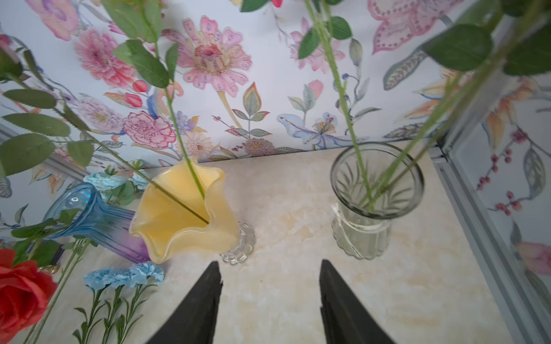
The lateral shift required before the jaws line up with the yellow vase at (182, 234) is 10.8 cm to the left.
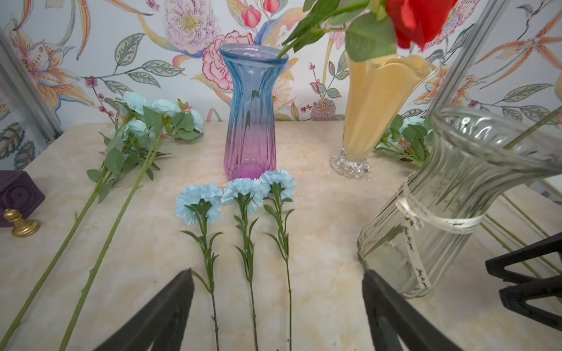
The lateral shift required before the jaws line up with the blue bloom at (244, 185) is 5.3 cm to the left.
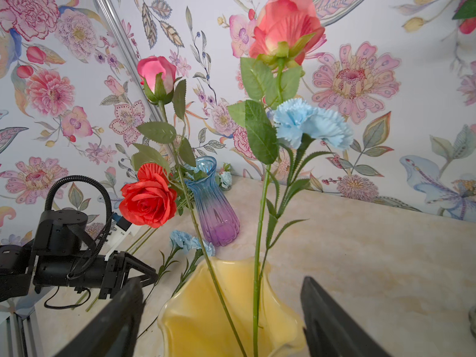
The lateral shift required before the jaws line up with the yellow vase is 2.8 cm to the left.
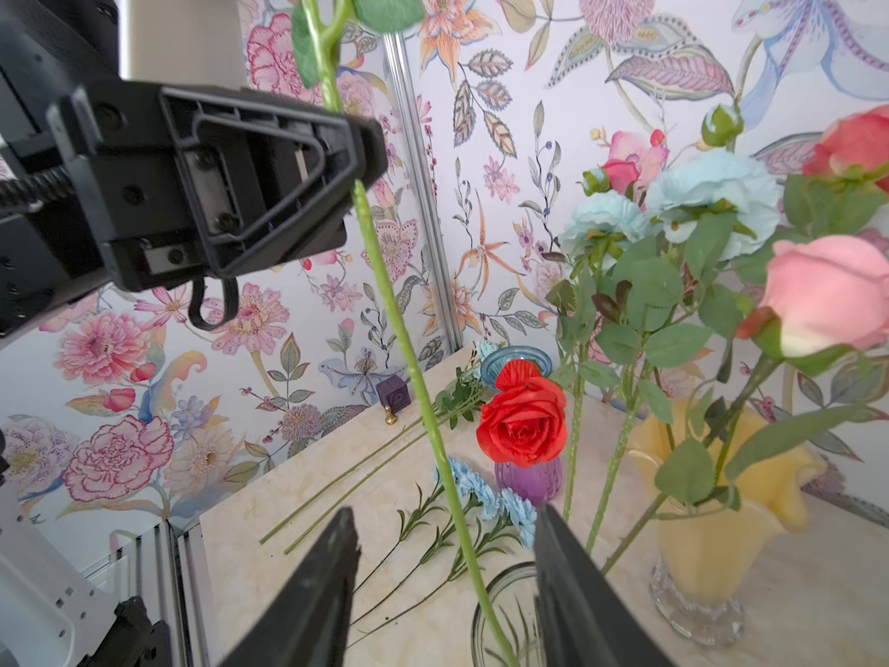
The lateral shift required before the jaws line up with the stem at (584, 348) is 11.5 cm to the right.
